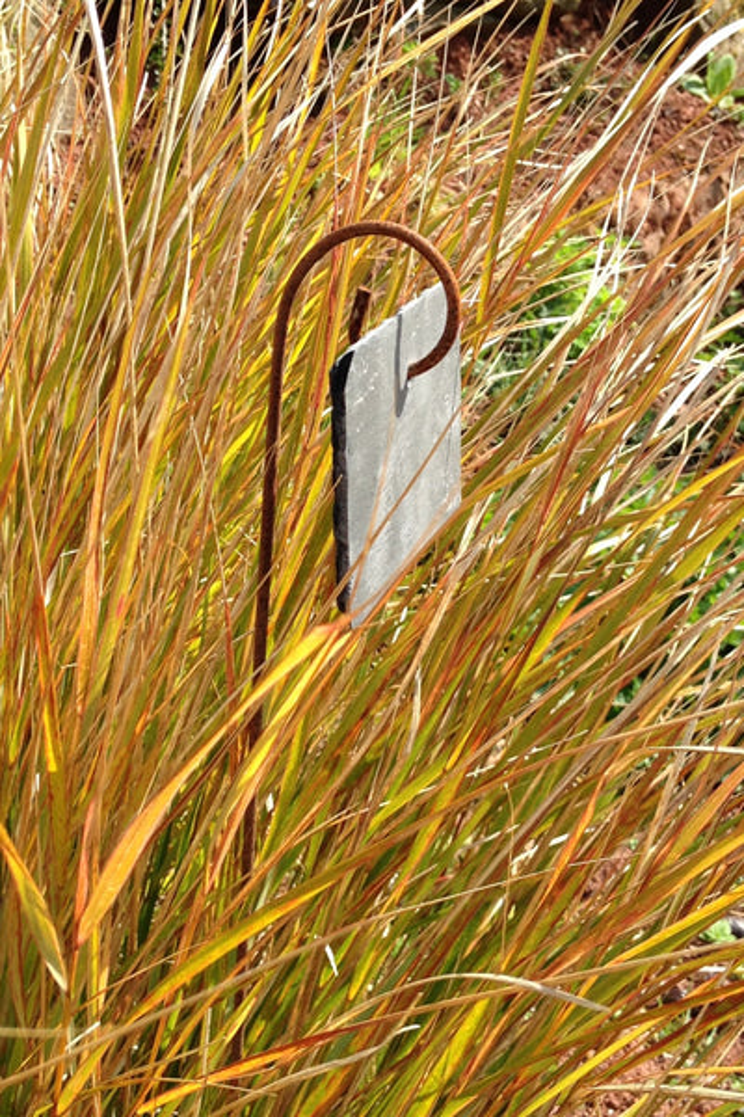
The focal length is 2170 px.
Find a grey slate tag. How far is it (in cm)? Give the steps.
Pixel: (391, 451)
Edge pixels: (358, 622), (425, 291)
Span in the image = sqrt((425 - 358)**2 + (622 - 291)**2) = 338 px
True span ~ 16.7 cm
Depth = focal length * true span / span in the image = 2170 * 16.7 / 338 = 107.2 cm
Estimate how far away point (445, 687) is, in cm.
128.1
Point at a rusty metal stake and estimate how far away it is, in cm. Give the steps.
Pixel: (276, 434)
Edge pixels: (242, 870), (382, 222)
Span in the image = sqrt((382 - 242)**2 + (870 - 222)**2) = 663 px
True span ~ 30.7 cm
Depth = focal length * true span / span in the image = 2170 * 30.7 / 663 = 100.5 cm
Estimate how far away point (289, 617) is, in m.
1.336
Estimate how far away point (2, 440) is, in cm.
133.2
